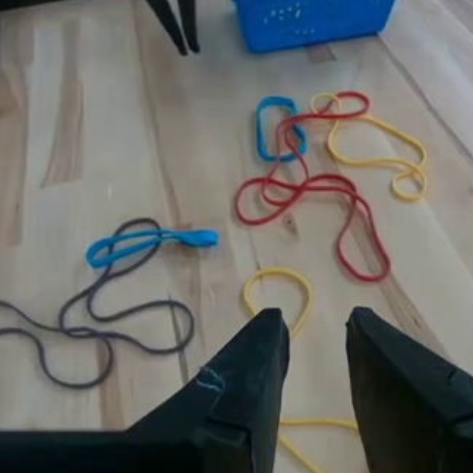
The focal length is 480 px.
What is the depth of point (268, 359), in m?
0.079
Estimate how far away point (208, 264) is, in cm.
29.4
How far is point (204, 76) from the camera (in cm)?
40.9
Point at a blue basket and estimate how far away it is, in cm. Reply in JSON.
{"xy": [290, 19], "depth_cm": 40.1}
